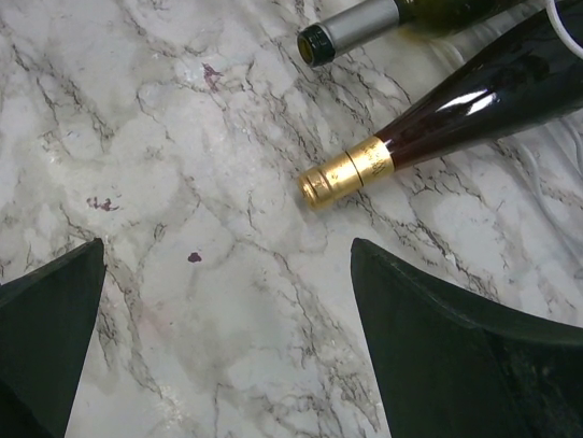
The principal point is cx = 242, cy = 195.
Query: Could you estimate the x, y, z coordinates of the gold foil relative to the camera? I'd like them in cm, and the axes are x right, y up, z backward.
Result: (8.4, 2.2, -28.4)
